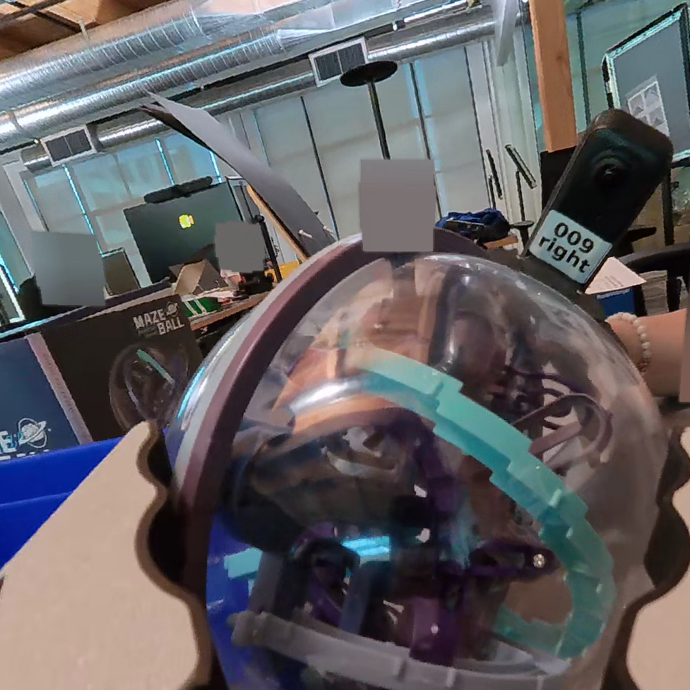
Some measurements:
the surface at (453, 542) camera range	11.5 cm
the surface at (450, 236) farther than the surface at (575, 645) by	5.8 cm
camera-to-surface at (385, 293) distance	13.9 cm
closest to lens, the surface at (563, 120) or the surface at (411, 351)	the surface at (411, 351)
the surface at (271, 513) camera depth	11.9 cm
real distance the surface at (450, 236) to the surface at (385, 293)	4.0 cm
